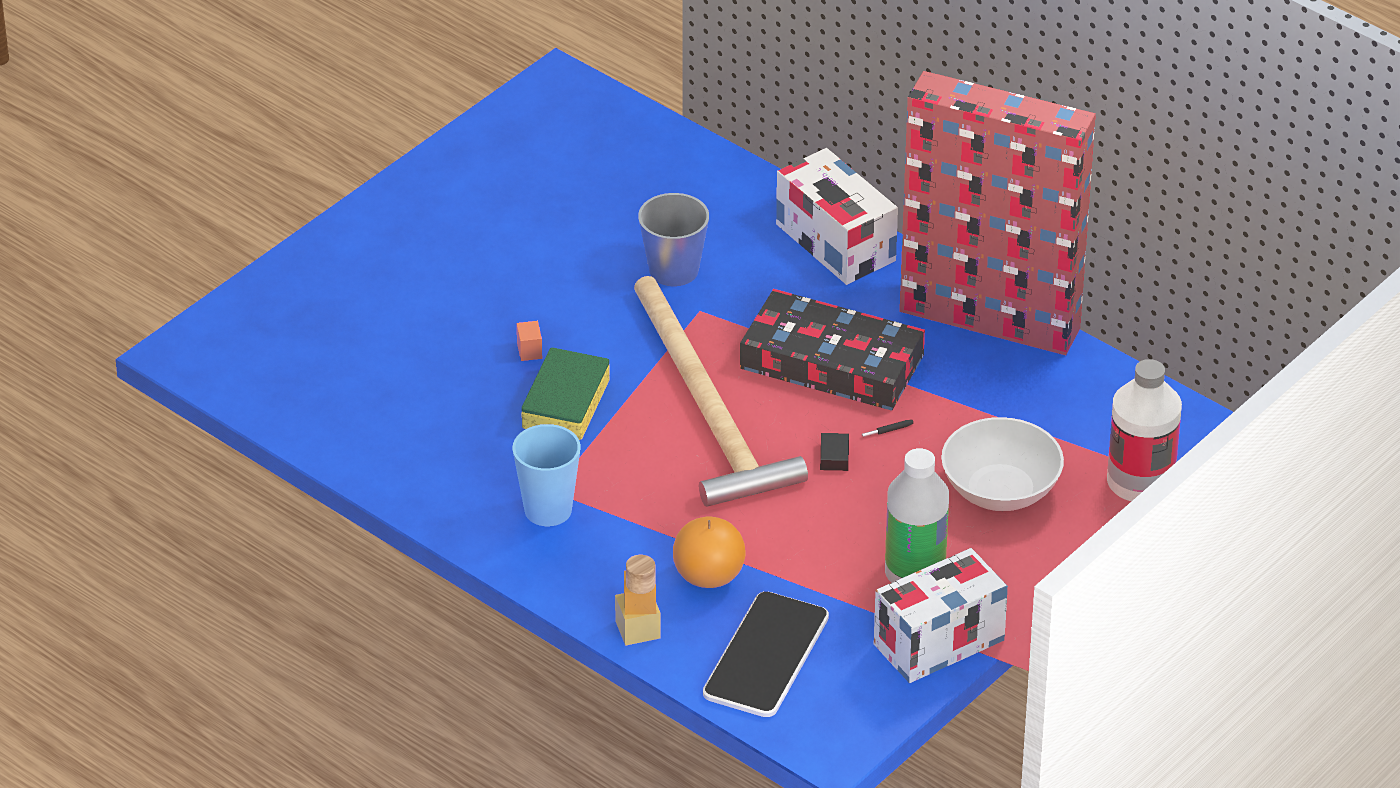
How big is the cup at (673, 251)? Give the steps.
Physical span: about 10.0 cm
Edge pixels: (673, 193), (673, 285)
Span in pixels = 285 - 193 = 92 px
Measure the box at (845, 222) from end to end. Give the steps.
Physical span: about 15.6 cm
Edge pixels: (782, 168), (891, 262)
Span in pixels = sqrt((891 - 782)^2 + (262 - 168)^2) = 144 px
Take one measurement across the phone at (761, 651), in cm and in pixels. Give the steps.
Physical span: about 7.8 cm
Edge pixels: (733, 636), (798, 672)
Span in pixels = sqrt((798 - 733)^2 + (672 - 636)^2) = 74 px
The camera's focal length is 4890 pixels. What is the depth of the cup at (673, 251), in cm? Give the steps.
Distance = focal length * physical span / span in pixels = 4890 * 10.0 / 92 = 531.5 cm
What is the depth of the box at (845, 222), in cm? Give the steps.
Distance = focal length * physical span / span in pixels = 4890 * 15.6 / 144 = 529.8 cm
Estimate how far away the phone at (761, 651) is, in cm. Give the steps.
Distance = focal length * physical span / span in pixels = 4890 * 7.8 / 74 = 515.4 cm
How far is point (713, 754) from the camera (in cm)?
571.2
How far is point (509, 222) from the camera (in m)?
5.348
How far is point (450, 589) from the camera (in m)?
5.915
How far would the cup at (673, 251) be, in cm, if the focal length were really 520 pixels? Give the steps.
Distance = focal length * physical span / span in pixels = 520 * 10.0 / 92 = 56.5 cm
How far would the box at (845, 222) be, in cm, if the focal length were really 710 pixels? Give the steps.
Distance = focal length * physical span / span in pixels = 710 * 15.6 / 144 = 76.9 cm
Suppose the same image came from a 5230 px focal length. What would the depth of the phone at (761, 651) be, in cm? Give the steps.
Distance = focal length * physical span / span in pixels = 5230 * 7.8 / 74 = 551.3 cm
